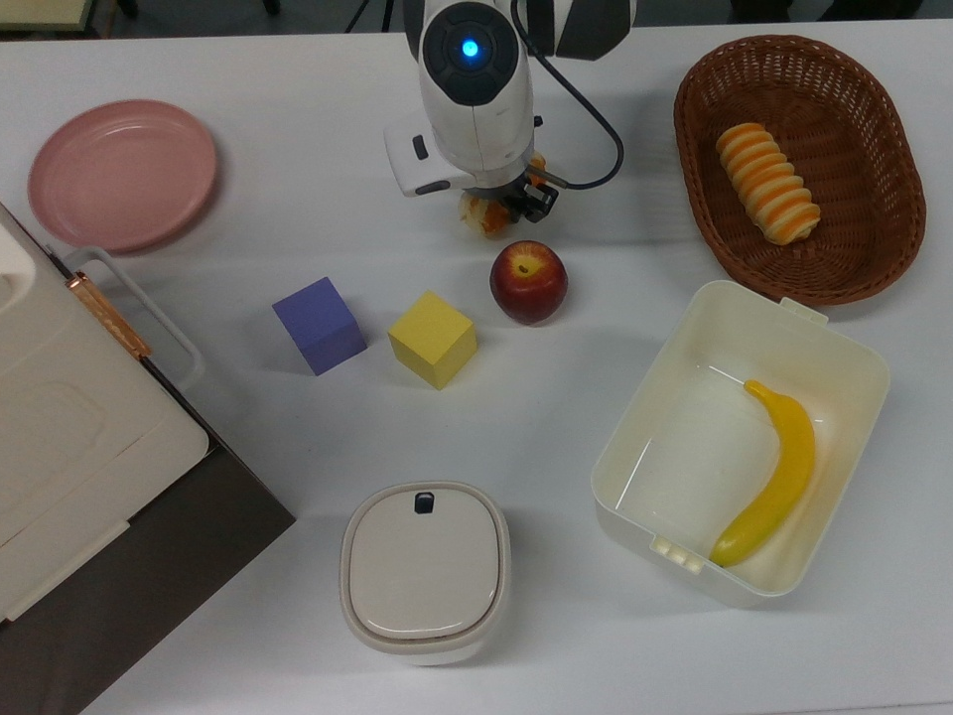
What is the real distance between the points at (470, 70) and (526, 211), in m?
0.30
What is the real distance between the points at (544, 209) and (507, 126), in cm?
20.8
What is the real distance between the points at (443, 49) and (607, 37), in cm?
14.3
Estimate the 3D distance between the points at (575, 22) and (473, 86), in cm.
11.4
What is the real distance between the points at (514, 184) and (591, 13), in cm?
19.5
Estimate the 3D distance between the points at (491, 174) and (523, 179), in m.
0.09
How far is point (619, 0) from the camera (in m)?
0.69
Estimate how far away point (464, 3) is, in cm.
63.4
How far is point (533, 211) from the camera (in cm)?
89.4
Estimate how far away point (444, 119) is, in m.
0.66
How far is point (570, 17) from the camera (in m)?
0.69
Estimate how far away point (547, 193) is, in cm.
88.5
